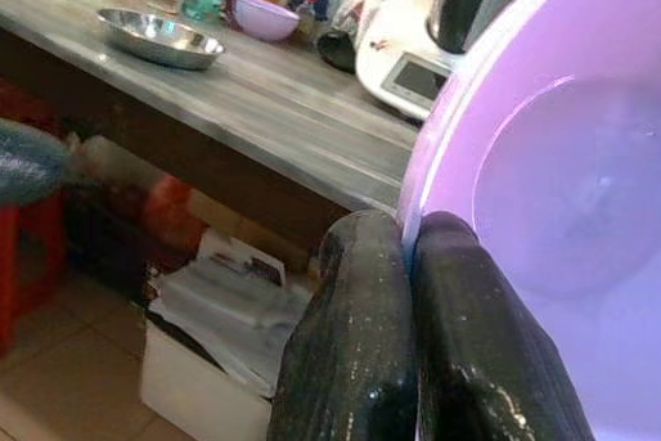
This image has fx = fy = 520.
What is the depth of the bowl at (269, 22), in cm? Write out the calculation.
Actual span ≈ 11.1 cm
Edges: (233, 8), (292, 31)
Span in the image = sqrt((292 - 233)^2 + (31 - 8)^2) = 63 px
Depth = focal length * actual span / span in the image = 520 * 11.1 / 63 = 91.6 cm
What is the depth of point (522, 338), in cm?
6.3
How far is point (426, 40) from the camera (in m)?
0.82
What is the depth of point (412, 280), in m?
0.08
